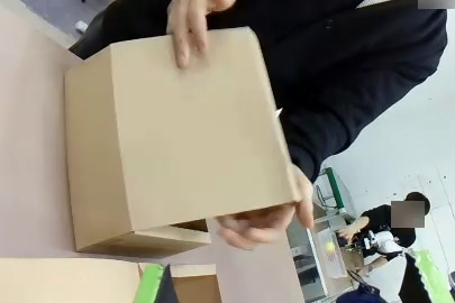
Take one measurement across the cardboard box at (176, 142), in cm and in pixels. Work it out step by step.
Actual size ≈ 26.7 cm
Endpoints: (161, 38), (191, 246)
Apparent size = sqrt((191 - 161)^2 + (246 - 38)^2) = 210 px
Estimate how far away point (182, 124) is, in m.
0.471
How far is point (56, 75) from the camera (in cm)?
48.3
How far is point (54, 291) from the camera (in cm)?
26.7
